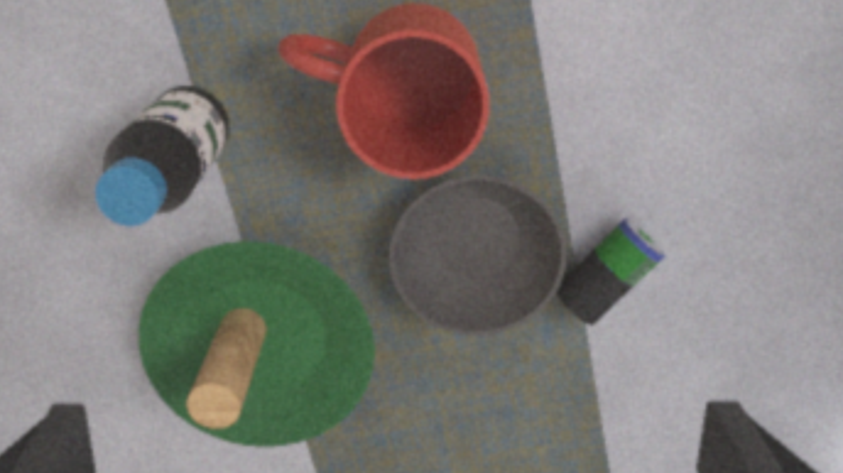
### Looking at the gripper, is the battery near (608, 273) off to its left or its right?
Right for the battery near (608, 273).

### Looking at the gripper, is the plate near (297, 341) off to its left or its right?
Left for the plate near (297, 341).

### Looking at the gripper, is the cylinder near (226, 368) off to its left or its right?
Left for the cylinder near (226, 368).

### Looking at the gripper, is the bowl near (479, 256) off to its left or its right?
Right for the bowl near (479, 256).

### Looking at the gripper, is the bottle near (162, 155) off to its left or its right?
Left for the bottle near (162, 155).

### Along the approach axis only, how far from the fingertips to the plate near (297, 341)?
Around 373 mm to go.

